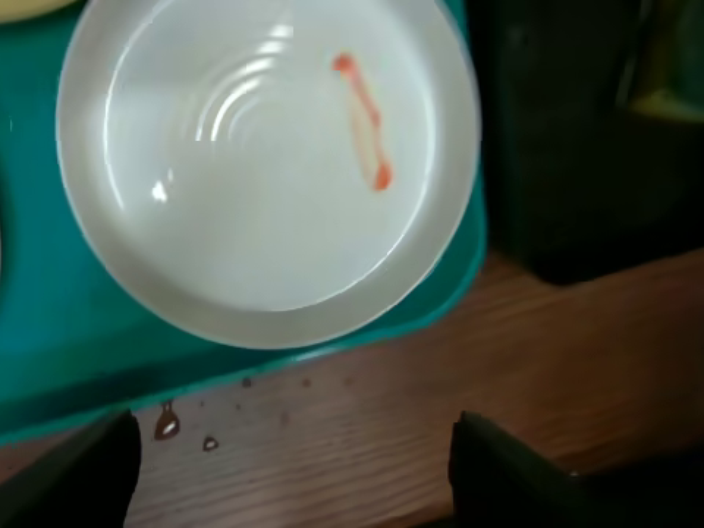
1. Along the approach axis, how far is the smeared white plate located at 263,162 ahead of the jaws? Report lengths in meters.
approximately 0.15 meters
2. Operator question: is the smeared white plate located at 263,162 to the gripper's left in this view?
yes
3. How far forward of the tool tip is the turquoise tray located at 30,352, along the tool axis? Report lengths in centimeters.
approximately 11 centimeters
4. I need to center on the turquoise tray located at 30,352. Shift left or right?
left
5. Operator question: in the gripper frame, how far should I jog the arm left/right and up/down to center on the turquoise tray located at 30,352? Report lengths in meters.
0.12 meters to the left, then 0.06 meters down
